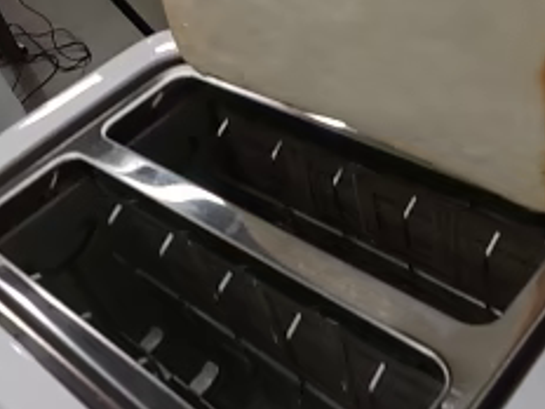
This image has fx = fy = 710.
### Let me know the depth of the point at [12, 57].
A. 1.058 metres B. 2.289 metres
B

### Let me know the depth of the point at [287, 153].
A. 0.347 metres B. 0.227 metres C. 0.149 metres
B

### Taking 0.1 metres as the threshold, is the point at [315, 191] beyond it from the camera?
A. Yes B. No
A

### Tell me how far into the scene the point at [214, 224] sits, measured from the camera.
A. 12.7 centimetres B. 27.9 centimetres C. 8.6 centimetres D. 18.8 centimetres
D

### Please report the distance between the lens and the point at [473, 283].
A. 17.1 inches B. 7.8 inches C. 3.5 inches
B

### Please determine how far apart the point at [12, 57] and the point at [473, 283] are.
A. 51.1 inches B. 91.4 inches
B

